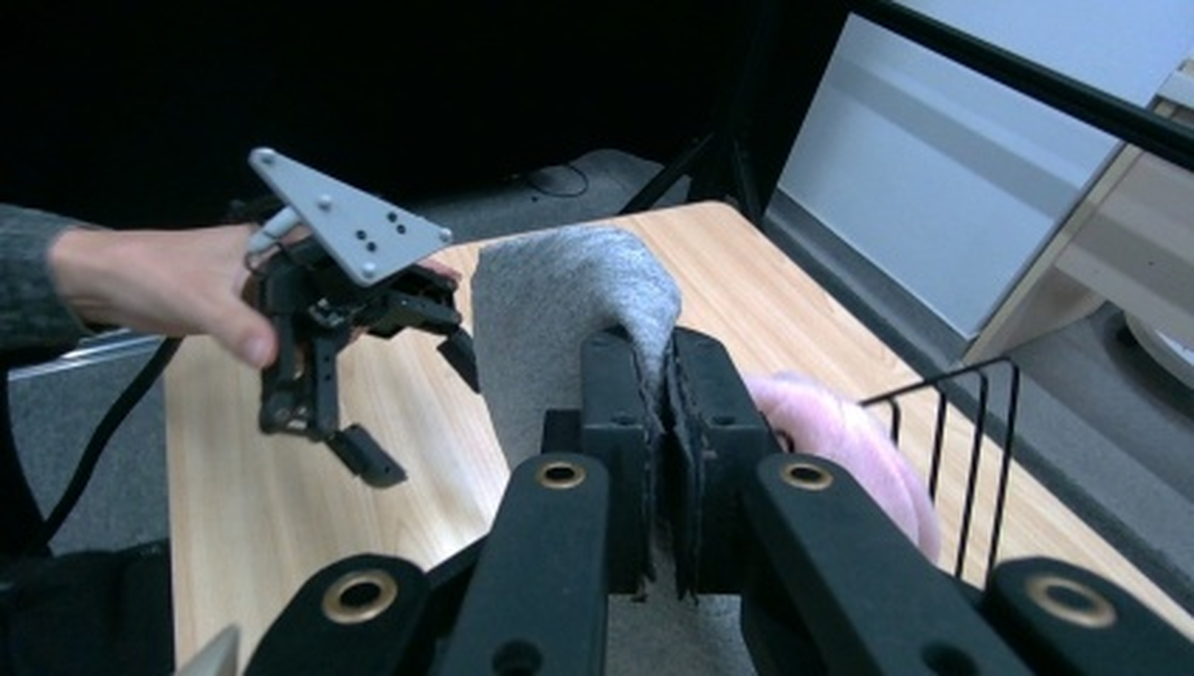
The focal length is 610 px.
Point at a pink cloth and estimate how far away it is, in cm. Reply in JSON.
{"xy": [846, 443], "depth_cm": 24.1}
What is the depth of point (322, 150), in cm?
138.8
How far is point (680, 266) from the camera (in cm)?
64.4
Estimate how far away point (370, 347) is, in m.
0.503
